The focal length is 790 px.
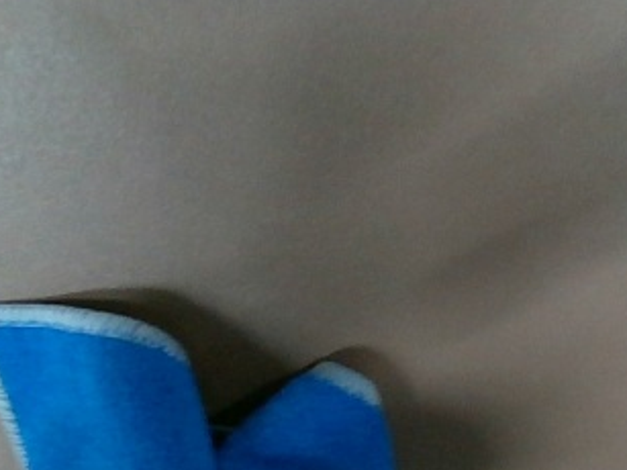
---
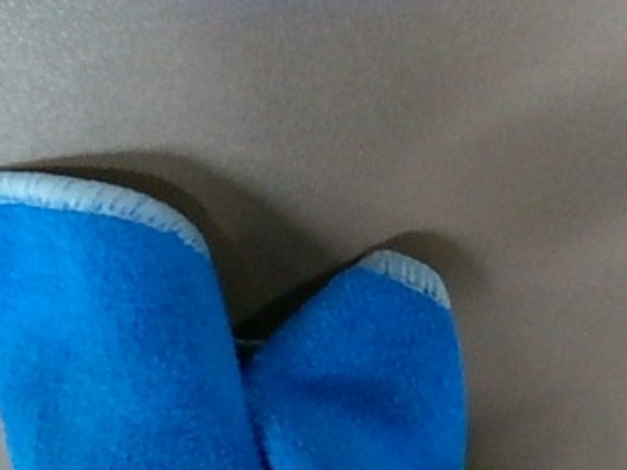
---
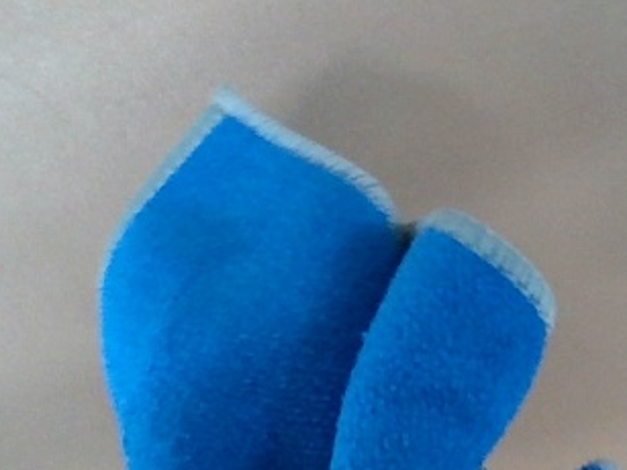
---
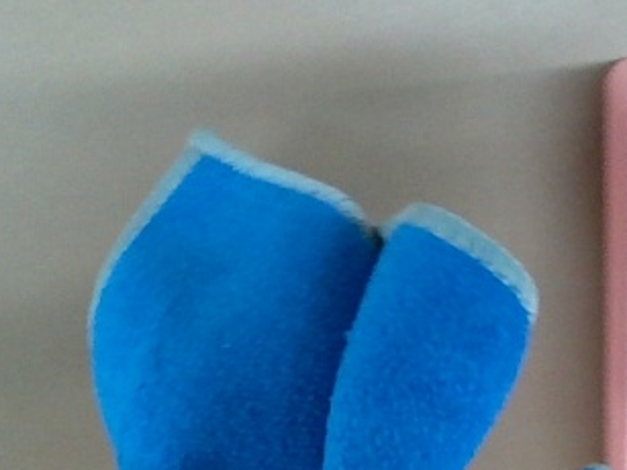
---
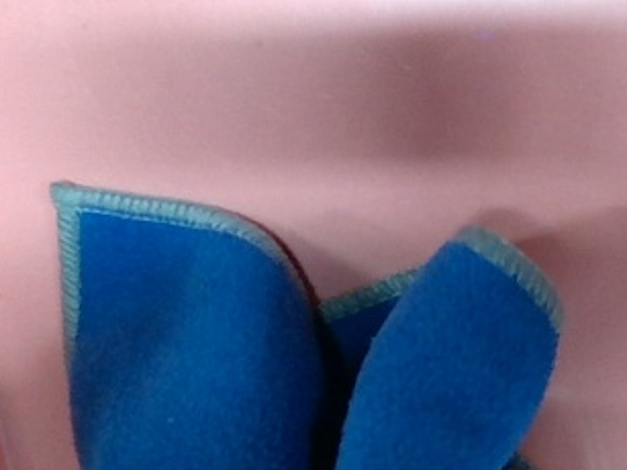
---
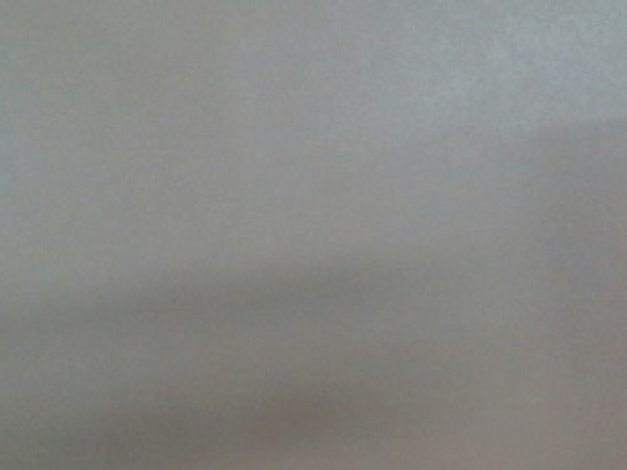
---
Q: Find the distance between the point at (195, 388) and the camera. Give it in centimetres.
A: 64.3 centimeters
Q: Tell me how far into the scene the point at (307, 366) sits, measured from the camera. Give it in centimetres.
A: 63.0 centimeters
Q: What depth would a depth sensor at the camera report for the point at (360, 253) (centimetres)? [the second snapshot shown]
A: 16.6 centimeters
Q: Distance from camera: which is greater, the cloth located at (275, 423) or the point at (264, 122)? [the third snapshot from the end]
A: the point at (264, 122)
